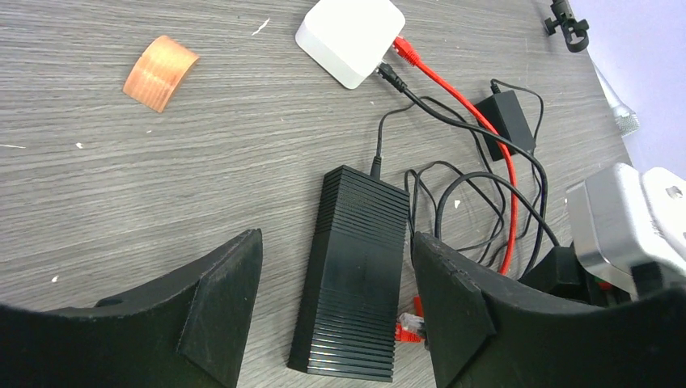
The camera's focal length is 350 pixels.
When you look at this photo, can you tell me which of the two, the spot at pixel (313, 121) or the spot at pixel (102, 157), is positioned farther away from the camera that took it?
the spot at pixel (313, 121)
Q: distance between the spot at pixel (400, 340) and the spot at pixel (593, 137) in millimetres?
532mm
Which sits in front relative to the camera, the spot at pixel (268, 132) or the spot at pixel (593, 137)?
the spot at pixel (268, 132)
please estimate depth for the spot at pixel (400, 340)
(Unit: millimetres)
256mm
